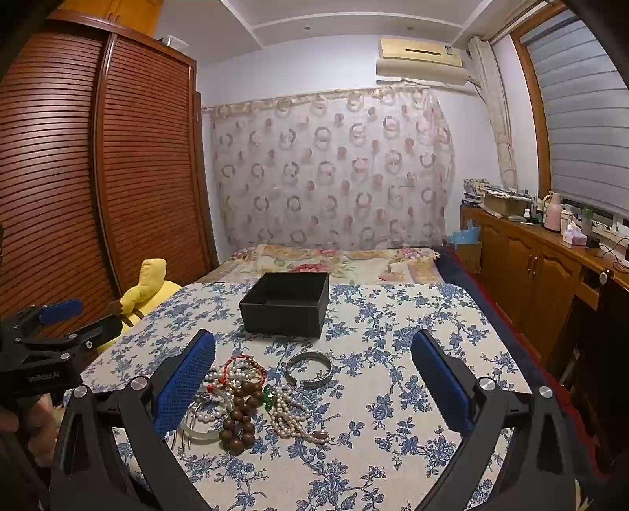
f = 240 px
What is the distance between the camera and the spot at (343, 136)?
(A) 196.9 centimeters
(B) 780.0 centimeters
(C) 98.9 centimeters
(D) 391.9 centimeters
A
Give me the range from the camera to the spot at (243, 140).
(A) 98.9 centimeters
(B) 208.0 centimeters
B
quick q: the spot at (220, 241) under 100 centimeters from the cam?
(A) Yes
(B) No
B
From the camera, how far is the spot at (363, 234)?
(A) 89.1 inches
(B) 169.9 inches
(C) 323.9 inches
A
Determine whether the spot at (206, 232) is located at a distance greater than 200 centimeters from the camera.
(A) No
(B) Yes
A
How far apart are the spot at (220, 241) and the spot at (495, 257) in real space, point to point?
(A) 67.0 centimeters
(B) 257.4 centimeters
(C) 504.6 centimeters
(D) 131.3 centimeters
B
